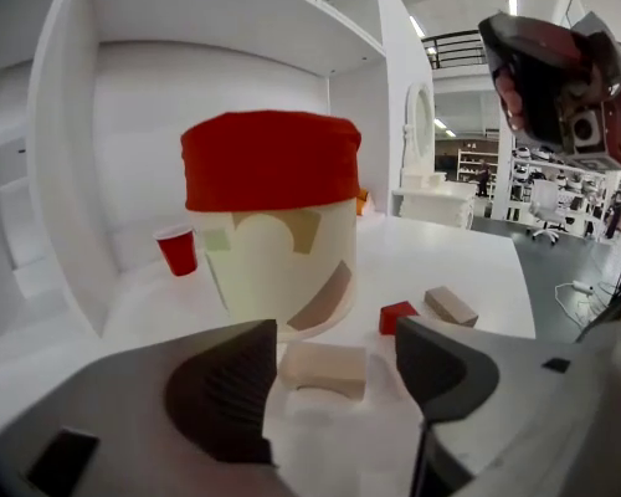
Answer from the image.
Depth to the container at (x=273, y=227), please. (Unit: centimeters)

approx. 12.5cm

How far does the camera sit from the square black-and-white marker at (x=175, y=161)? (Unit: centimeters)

not in this picture

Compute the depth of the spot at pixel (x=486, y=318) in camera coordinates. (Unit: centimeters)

approx. 14.8cm

